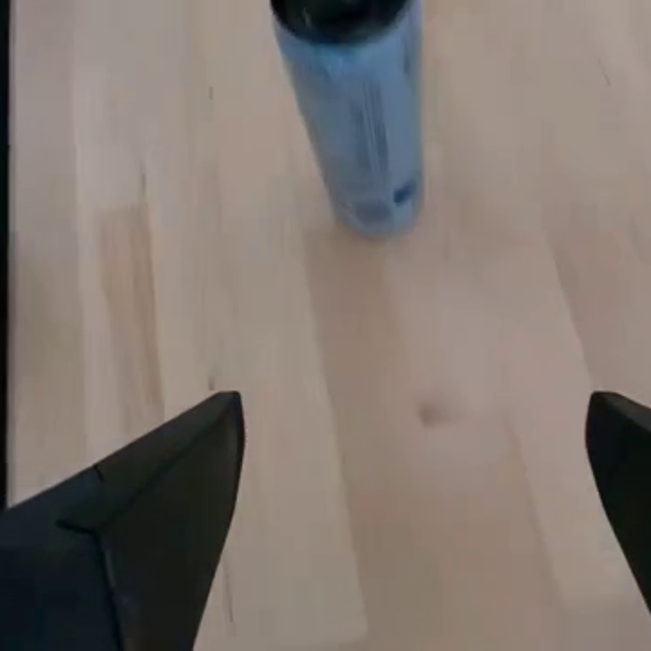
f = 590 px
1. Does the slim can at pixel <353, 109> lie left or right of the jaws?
Left.
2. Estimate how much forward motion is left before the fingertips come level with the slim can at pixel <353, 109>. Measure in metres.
Roughly 0.161 m.
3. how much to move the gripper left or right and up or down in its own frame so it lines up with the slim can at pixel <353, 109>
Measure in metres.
Left 0.016 m, then up 0.055 m.
